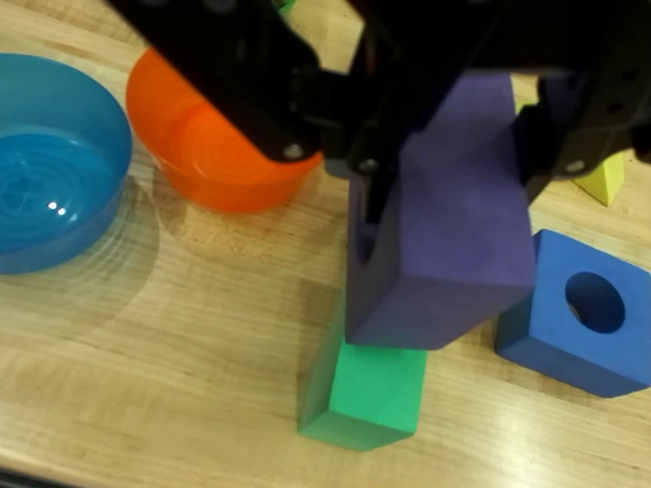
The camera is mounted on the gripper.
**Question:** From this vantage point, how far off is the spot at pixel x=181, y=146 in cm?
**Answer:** Maybe 36.1 centimetres.

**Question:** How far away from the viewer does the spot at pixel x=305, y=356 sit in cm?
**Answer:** 31.2 centimetres.

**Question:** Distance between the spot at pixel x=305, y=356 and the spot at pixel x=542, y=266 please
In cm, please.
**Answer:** Best guess: 16.6 centimetres.

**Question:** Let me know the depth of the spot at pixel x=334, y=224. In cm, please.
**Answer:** Roughly 35.9 centimetres from the viewpoint.

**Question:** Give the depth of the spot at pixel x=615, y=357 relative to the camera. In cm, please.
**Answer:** I'd estimate 30.4 centimetres.

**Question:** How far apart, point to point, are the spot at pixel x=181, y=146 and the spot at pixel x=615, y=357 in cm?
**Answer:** It comes to 32.1 centimetres.

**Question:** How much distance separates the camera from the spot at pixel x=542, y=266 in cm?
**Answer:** I'd say 32.6 centimetres.

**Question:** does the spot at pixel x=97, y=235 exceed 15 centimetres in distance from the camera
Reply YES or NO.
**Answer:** YES

